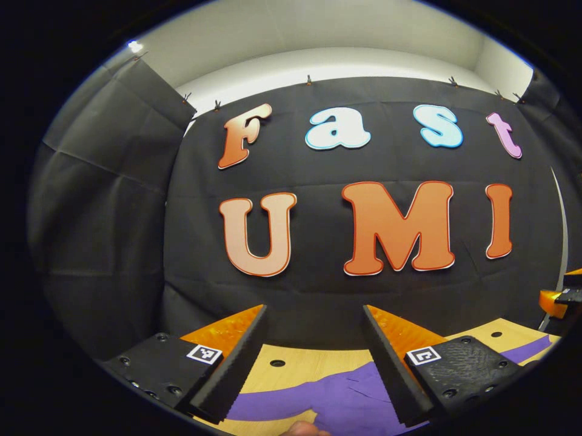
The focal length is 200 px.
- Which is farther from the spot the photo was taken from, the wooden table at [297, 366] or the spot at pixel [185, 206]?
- The spot at pixel [185, 206] is further.
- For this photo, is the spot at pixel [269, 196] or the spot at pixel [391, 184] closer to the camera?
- the spot at pixel [391, 184]
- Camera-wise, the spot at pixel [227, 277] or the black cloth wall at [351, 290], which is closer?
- The black cloth wall at [351, 290] is nearer the lens.
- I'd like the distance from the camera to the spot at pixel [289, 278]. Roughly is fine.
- 652 millimetres.
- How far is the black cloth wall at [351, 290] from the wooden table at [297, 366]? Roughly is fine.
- Best guess: 400 millimetres.
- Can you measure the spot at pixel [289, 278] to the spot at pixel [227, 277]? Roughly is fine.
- Roughly 285 millimetres in a straight line.
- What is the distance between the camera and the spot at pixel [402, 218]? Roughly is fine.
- Approximately 532 millimetres.
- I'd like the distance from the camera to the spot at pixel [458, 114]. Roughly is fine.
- I'd say 478 millimetres.
